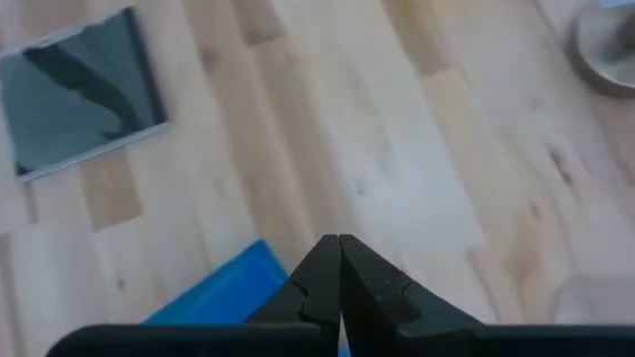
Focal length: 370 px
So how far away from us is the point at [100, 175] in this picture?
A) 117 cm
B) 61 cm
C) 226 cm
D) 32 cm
D) 32 cm
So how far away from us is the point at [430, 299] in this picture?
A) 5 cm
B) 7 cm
B) 7 cm
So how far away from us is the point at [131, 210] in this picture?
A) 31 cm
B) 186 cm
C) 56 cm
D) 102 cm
A) 31 cm
